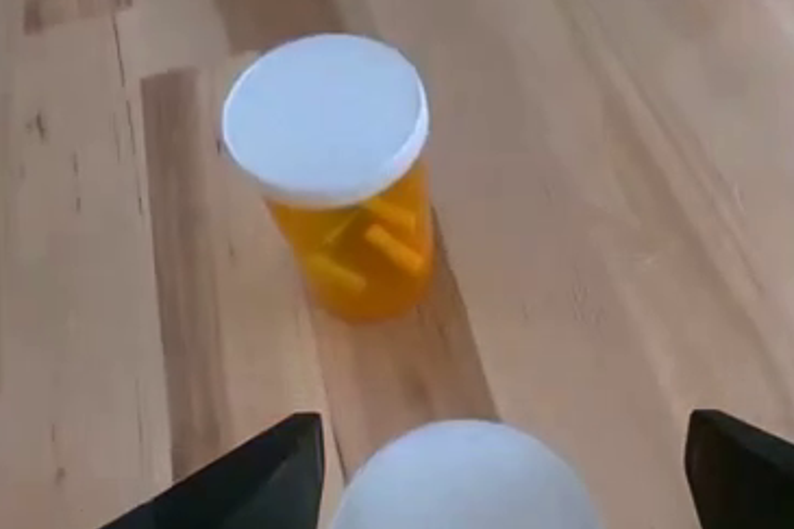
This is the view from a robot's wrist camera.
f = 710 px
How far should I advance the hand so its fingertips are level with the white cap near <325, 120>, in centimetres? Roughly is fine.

6

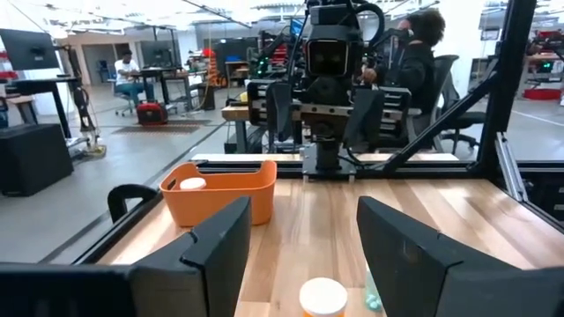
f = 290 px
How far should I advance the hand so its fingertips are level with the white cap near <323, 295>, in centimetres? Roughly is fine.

12

